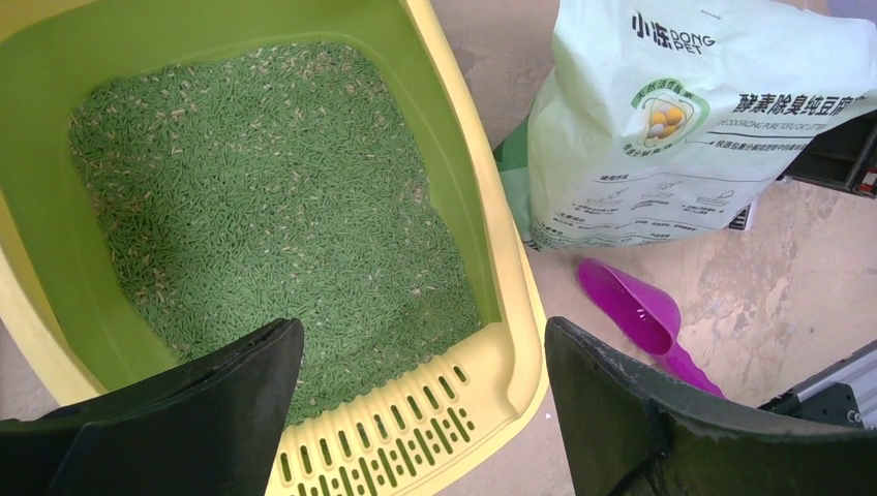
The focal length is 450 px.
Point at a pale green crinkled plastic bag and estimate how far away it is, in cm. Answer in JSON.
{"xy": [695, 88], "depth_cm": 22.3}
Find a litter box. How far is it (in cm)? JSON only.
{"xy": [394, 444], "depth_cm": 28.0}
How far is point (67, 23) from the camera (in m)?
0.257
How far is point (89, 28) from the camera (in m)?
0.269
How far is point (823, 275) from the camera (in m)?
0.520
